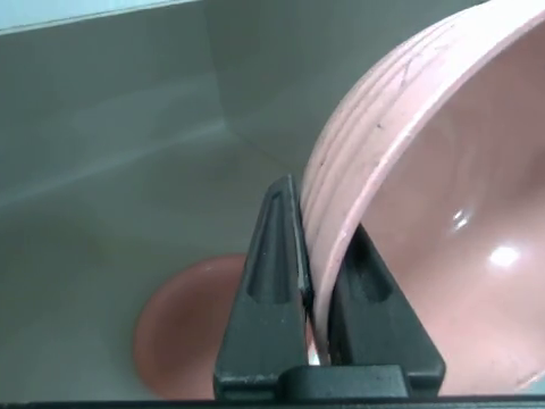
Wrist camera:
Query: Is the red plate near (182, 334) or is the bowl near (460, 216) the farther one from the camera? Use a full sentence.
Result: Given the red plate near (182, 334) and the bowl near (460, 216), the farther one from the lens is the red plate.
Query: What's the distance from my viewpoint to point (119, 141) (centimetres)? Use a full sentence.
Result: From where the picture was taken, point (119, 141) is about 66.1 cm away.
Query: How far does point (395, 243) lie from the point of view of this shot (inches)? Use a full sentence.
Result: The distance from the camera to point (395, 243) is 6.3 in.
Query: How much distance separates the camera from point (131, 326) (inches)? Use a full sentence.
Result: The depth of point (131, 326) is 14.6 in.
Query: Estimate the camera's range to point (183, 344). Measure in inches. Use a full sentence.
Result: Point (183, 344) appears at a camera distance of 13.2 in.
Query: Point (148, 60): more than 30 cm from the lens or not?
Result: Yes
